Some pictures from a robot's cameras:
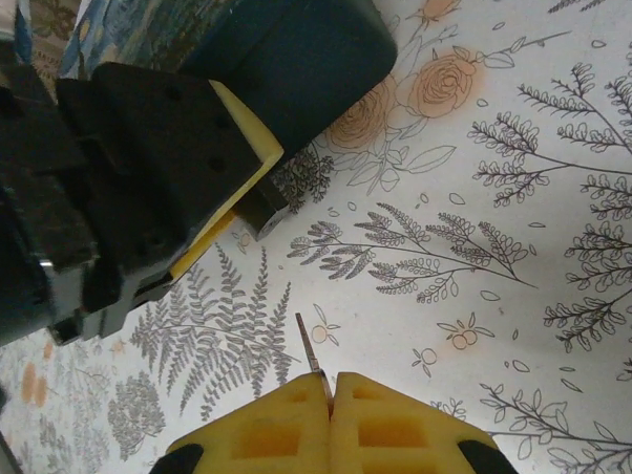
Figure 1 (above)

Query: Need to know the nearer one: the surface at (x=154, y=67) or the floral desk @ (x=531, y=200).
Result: the floral desk @ (x=531, y=200)
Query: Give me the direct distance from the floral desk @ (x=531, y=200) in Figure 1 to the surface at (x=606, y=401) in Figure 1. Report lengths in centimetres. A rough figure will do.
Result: about 6 centimetres
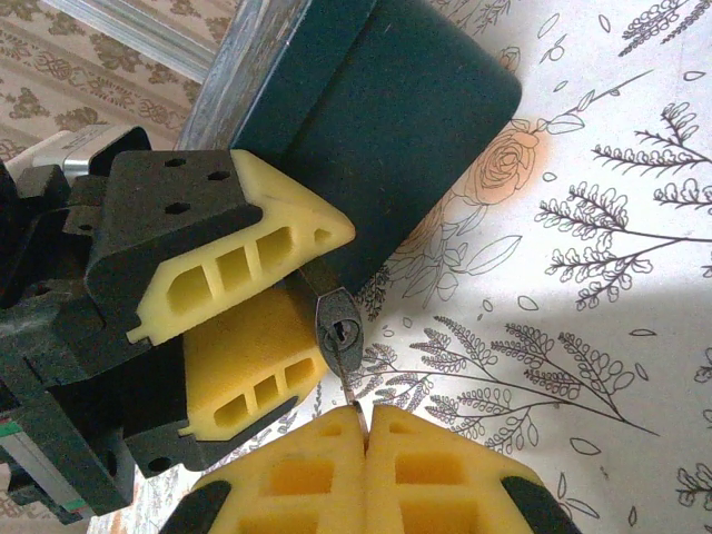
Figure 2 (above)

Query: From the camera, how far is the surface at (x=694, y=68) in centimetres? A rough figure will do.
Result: about 10 centimetres
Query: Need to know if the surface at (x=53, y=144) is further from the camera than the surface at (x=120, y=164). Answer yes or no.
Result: yes
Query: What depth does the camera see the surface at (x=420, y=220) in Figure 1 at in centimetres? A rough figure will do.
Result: about 16 centimetres
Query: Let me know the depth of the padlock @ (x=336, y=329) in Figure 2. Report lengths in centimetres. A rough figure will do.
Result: about 11 centimetres
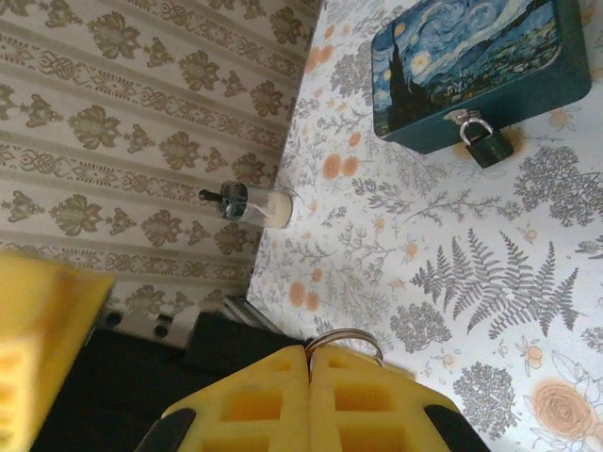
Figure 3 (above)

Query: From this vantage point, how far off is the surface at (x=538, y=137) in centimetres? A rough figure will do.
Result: about 33 centimetres
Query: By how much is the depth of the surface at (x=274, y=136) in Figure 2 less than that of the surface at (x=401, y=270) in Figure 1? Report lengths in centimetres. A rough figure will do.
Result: 3 centimetres
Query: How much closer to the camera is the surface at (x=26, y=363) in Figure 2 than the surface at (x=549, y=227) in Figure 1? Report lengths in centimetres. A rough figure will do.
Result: 4 centimetres
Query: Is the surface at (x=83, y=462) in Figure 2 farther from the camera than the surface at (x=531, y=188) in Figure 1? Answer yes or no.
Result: no
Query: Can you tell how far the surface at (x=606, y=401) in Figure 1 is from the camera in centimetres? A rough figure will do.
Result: about 11 centimetres
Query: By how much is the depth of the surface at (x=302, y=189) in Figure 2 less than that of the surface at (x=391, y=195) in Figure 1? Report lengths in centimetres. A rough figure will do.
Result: 5 centimetres
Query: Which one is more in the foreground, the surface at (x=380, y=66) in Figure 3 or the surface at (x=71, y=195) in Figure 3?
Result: the surface at (x=380, y=66) in Figure 3
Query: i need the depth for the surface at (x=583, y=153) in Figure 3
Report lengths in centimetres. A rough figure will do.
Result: about 30 centimetres
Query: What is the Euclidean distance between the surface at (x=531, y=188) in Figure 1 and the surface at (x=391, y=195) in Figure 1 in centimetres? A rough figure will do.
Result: about 5 centimetres
